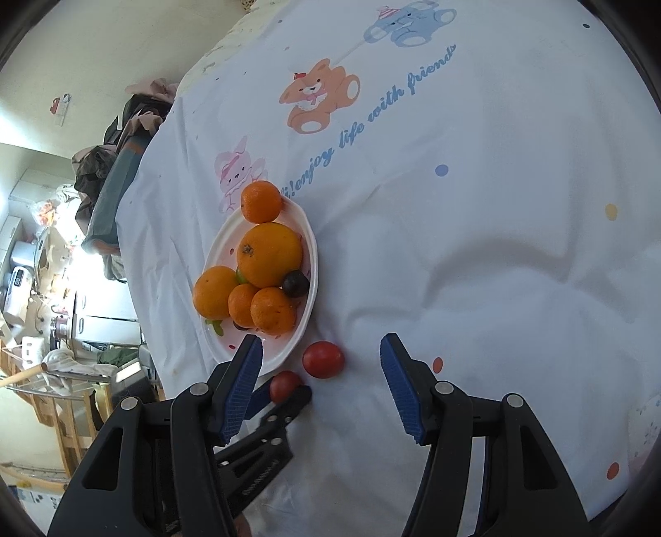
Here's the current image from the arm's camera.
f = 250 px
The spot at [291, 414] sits 0.18 m from the camera.
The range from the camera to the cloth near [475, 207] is 0.14 m.
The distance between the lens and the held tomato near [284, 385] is 0.21 m.
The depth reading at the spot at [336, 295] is 0.21 m.
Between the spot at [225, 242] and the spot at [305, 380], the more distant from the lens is the spot at [225, 242].
